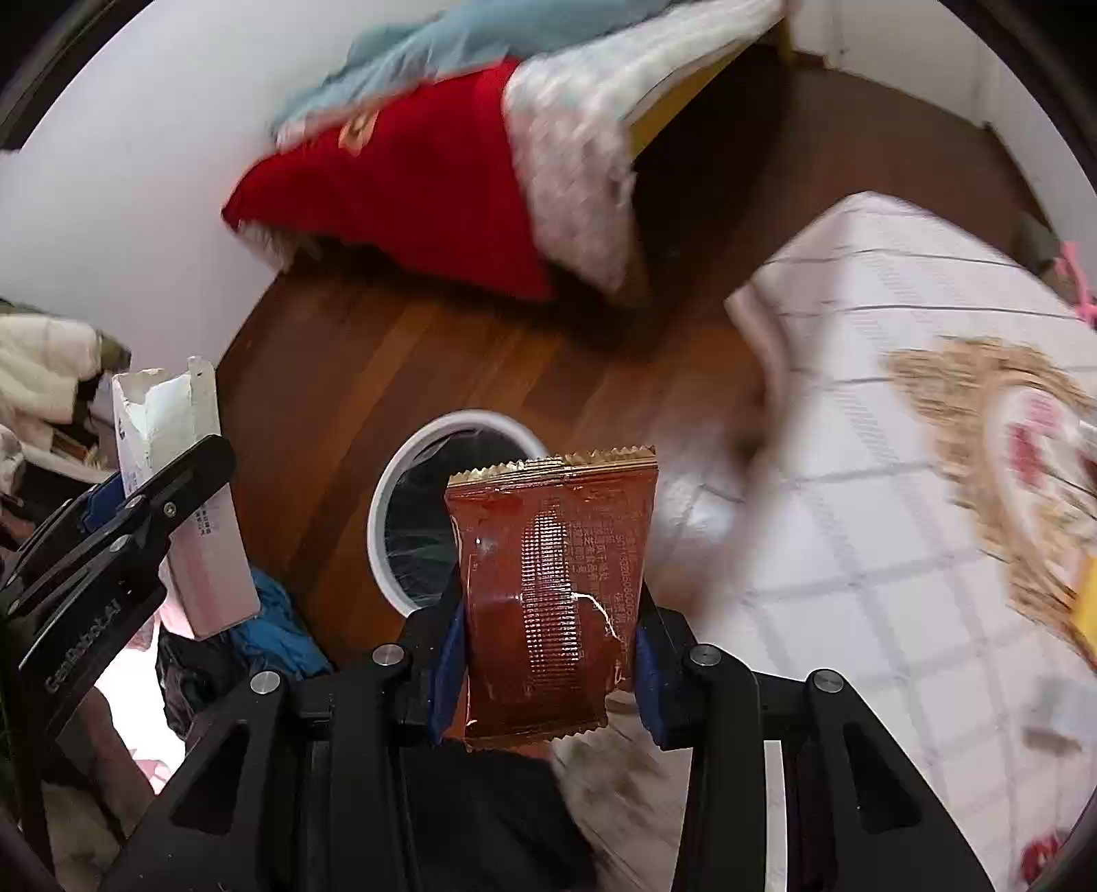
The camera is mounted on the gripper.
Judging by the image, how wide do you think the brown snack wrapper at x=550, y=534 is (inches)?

1.7 inches

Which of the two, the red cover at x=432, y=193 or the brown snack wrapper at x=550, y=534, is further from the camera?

The red cover

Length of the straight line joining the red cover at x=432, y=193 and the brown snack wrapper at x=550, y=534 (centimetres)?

75.6 centimetres

